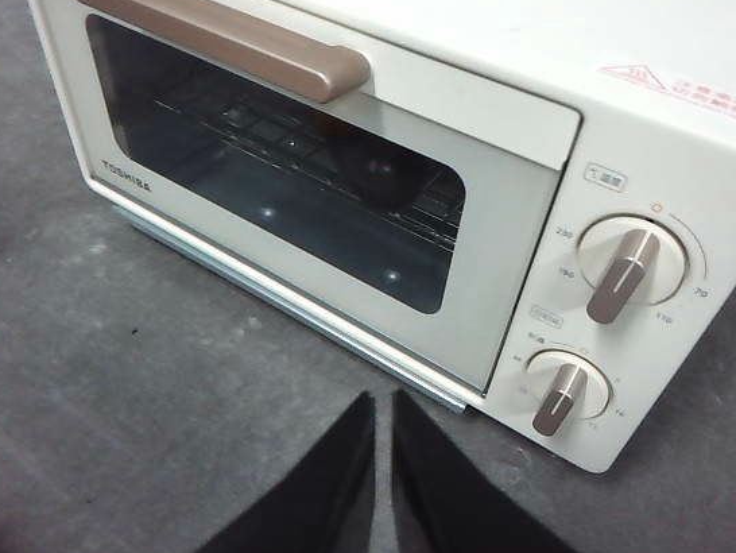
The range from the camera to pixel (401, 61) is 21.6cm.
The distance from the camera to pixel (403, 51) is 21.3cm.
How much farther pixel (440, 331) is than pixel (715, 57) from the camera: 8.7cm.
Pixel (604, 510) appears at a camera distance of 30.5cm.
The picture puts pixel (434, 50) at a depth of 20.7cm.
